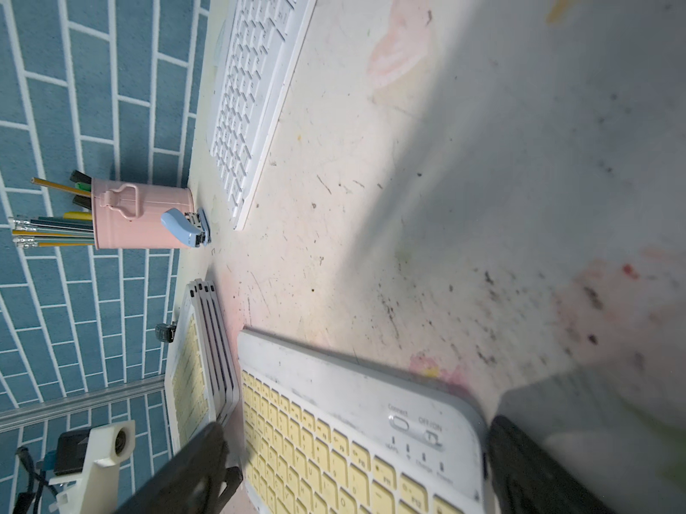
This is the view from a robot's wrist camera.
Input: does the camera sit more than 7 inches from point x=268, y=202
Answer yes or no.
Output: Yes
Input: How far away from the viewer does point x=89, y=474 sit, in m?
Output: About 0.240 meters
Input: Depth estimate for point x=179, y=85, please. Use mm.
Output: About 420 millimeters
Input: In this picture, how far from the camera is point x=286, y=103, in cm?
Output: About 20.5 centimeters
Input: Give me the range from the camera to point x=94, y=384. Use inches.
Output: About 30.5 inches
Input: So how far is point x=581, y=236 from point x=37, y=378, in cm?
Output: About 101.0 centimeters
